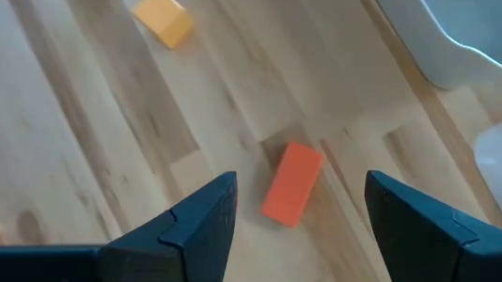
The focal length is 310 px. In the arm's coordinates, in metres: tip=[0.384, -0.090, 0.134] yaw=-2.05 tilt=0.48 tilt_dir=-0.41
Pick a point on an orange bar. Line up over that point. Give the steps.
Orange bar: pixel (291, 184)
Where the gripper would land: (296, 176)
Offset right in the picture ~ -0.003 m
Offset up in the picture ~ -0.006 m
Picture right, in the arm's axes = (cos(yaw), sin(yaw)) = (cos(-2.05), sin(-2.05)) = (-0.461, -0.887)
Picture up, in the arm's axes = (-sin(yaw), cos(yaw)) = (0.887, -0.461)
Move = offset right * picture right + offset up * picture up = -0.003 * (-0.461, -0.887) + (-0.006) * (0.887, -0.461) = (-0.004, 0.005) m
Target = tip + move = (0.384, -0.090) + (-0.004, 0.005) = (0.380, -0.085) m
Distance to move = sqrt((-0.004)**2 + 0.005**2) = 0.006 m
Already lined up (within 0.02 m)? 0.006 < 0.02, so yes
